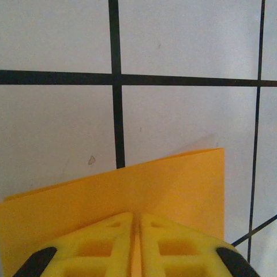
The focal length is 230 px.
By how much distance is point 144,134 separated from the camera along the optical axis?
0.305ft

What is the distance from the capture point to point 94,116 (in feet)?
0.260

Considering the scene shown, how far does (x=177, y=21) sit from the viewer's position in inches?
3.79

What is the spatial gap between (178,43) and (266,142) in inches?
3.87

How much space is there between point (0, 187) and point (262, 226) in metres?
0.172

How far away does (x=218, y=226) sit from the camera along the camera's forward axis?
0.421ft

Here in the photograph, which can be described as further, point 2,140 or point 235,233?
point 235,233

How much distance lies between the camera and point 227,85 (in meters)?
0.121

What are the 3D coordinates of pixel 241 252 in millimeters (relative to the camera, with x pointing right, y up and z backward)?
(69, -76, -152)

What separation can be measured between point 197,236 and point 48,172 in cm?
5.1

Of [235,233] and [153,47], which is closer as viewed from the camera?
[153,47]

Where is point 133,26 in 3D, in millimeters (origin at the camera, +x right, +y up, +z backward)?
(-2, 41, -84)

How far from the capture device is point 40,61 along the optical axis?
67 millimetres

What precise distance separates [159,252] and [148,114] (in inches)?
2.02

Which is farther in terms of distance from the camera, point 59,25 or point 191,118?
point 191,118

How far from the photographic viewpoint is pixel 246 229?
153mm

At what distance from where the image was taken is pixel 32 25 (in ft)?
0.211
